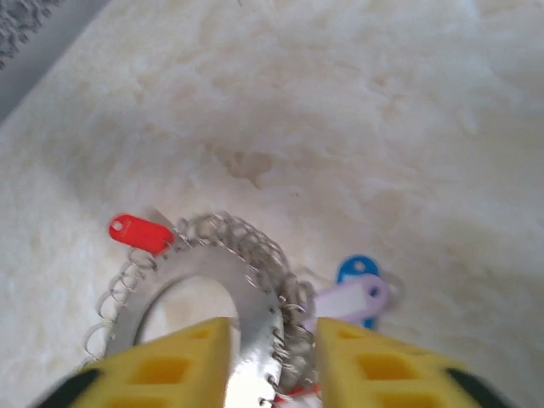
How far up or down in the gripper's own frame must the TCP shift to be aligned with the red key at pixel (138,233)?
The up/down offset of the red key at pixel (138,233) from the tool axis, in the gripper frame, is 4.9 cm down.

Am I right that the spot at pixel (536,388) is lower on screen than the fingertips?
Yep.

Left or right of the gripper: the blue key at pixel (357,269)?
Right for the blue key at pixel (357,269).

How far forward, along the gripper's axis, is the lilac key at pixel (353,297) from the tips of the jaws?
6.9 cm along the approach axis.

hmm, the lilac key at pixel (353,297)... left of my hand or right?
Right, judging by the image.

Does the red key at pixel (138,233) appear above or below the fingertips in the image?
The red key at pixel (138,233) appears above the fingertips in the image.

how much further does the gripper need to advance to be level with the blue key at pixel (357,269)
Something like 8.0 cm.

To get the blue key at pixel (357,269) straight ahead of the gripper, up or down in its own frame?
In the end effector's frame, the vertical direction toward the blue key at pixel (357,269) is down.

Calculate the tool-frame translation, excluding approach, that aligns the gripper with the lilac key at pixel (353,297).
Move the gripper 4.2 cm right and 4.7 cm down.

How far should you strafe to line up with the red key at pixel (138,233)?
I'd say 9.6 cm left.

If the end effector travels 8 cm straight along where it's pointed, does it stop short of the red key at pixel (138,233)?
yep

